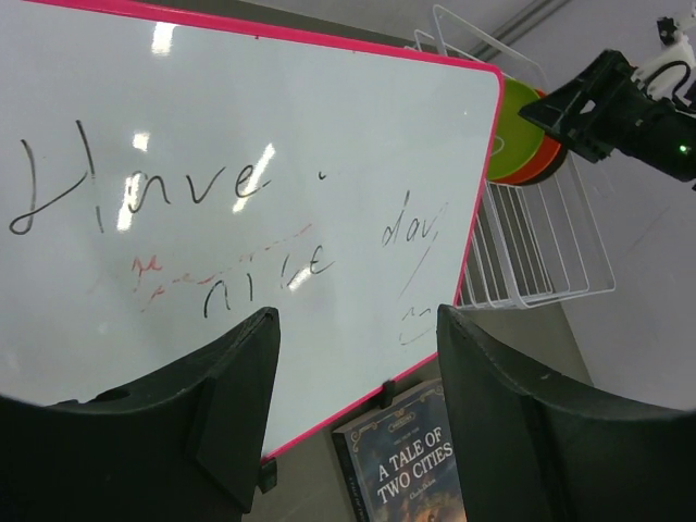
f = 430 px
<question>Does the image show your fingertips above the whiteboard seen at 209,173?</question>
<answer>no</answer>
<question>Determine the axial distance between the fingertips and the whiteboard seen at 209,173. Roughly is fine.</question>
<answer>9 cm</answer>
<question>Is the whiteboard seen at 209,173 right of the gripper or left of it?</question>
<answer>left</answer>
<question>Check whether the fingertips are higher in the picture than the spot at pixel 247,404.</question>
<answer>yes</answer>
